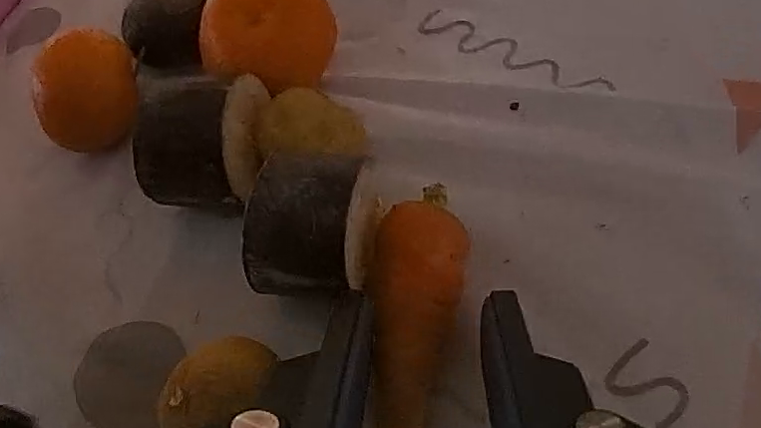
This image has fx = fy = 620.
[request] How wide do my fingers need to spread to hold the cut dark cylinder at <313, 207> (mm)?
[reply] 26
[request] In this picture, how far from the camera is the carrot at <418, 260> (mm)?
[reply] 121
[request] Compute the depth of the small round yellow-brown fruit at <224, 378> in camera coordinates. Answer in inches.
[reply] 4.2
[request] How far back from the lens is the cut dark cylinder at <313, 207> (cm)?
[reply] 11.7
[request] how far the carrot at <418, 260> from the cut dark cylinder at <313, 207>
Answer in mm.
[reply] 23
